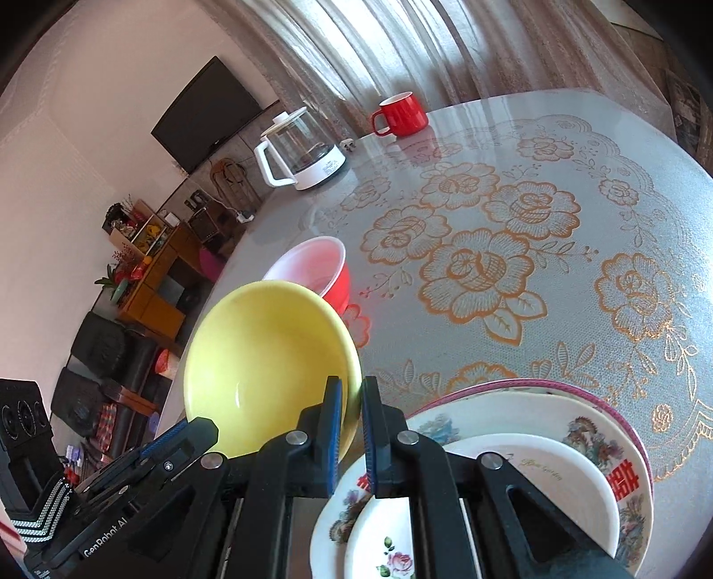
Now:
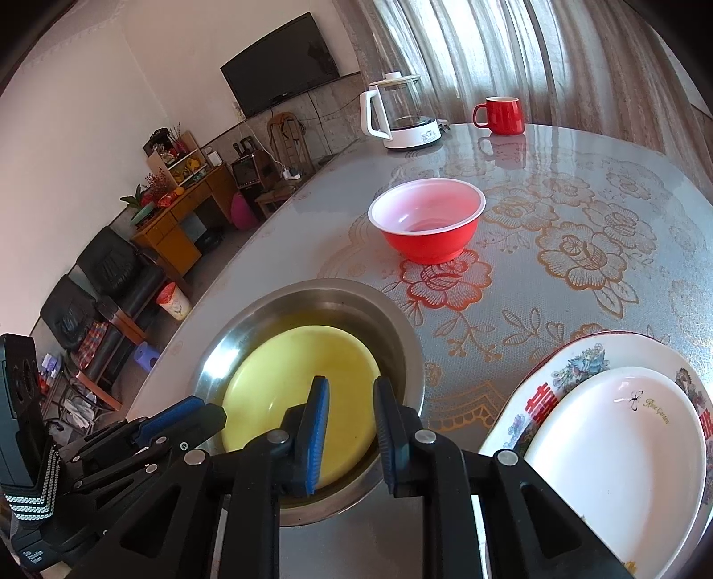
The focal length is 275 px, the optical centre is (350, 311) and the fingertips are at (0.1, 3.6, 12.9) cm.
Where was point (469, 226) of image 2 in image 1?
[337, 286]
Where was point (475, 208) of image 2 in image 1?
[338, 269]
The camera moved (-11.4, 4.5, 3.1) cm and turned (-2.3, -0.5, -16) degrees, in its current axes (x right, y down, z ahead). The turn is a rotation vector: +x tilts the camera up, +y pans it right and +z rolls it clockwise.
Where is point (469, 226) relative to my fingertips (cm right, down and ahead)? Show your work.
Match in image 1: (337, 286)
Lens distortion: too large to triangulate
Depth by eye ≈ 20.9 cm
Right of the camera ≈ 10.0 cm
Down from the camera ≈ -7.1 cm
From the fingertips = (right, down, depth) - fingertips = (10.0, -7.1, 20.9) - (0.1, 3.6, 12.9) = (9.9, -10.7, 8.0) cm
Between the fingers? no
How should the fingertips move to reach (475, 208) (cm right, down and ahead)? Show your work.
Match in image 1: (338, 269)
Lens distortion: too large to triangulate
Depth by eye ≈ 22.9 cm
Right of the camera ≈ 11.9 cm
Down from the camera ≈ -9.8 cm
From the fingertips = (right, down, depth) - fingertips = (11.9, -9.8, 22.9) - (0.1, 3.6, 12.9) = (11.8, -13.4, 10.0) cm
Between the fingers? no
